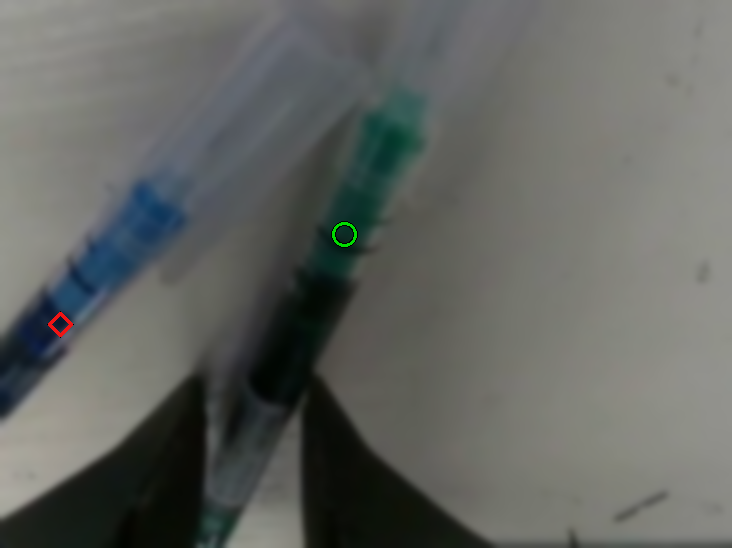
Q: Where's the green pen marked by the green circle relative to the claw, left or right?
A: Easy: right.
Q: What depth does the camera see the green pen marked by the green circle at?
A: Around 124 mm.
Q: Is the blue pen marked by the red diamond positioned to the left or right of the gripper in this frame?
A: Looks like left.
